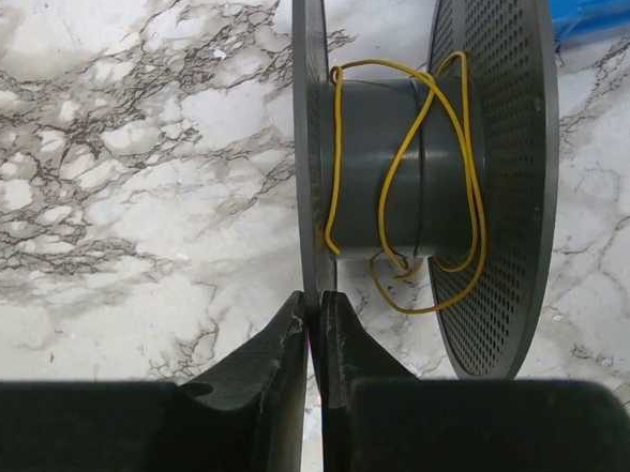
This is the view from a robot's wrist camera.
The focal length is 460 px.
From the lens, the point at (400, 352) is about 0.312 m away.
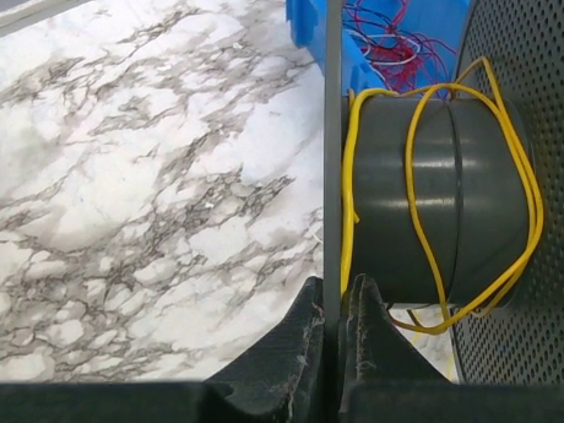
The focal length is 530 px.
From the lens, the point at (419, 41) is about 0.605 m away.
